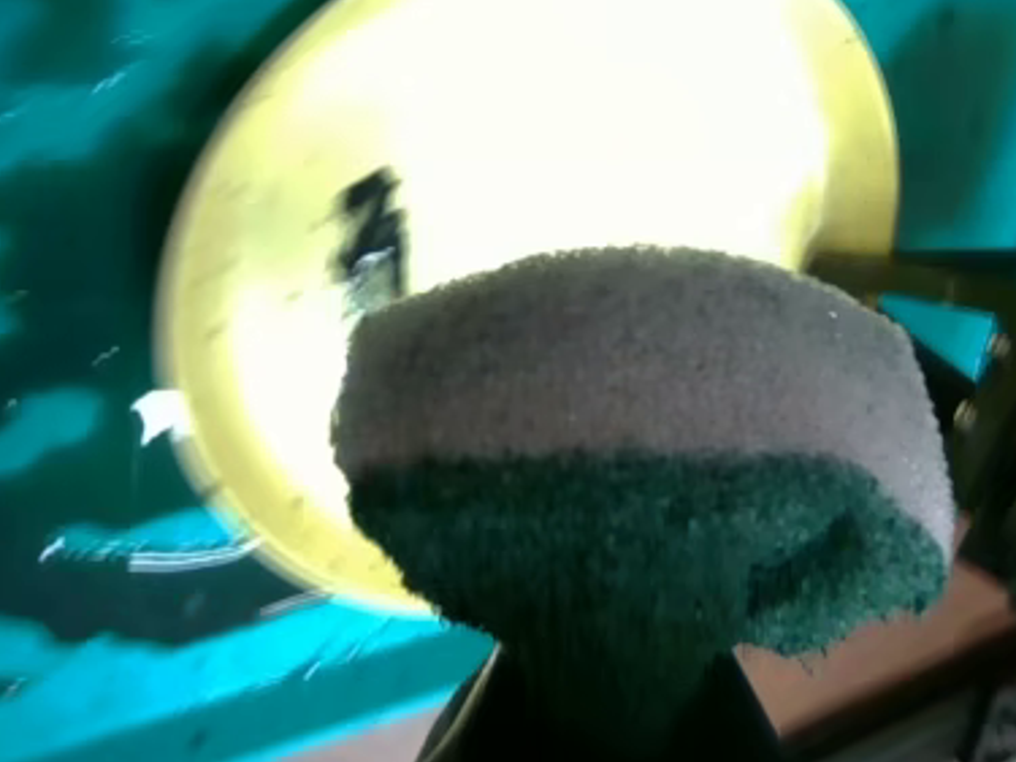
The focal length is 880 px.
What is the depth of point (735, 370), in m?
0.067
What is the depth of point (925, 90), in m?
0.253
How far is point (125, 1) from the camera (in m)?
0.159
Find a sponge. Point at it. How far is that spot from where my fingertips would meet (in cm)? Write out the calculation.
Where the fingertips would meet: at (601, 615), depth ≈ 9.5 cm
Sponge: at (640, 446), depth ≈ 6.3 cm
Ahead = object depth - fingertip depth = 6.3 - 9.5 = -3.2 cm
Right of the fingertips ≈ 0.3 cm
Down from the fingertips ≈ -2.4 cm
Straight-line distance = sqrt(ahead^2 + right^2 + down^2) = sqrt((-3.2)^2 + 0.3^2 + (-2.4)^2) = 4.0 cm
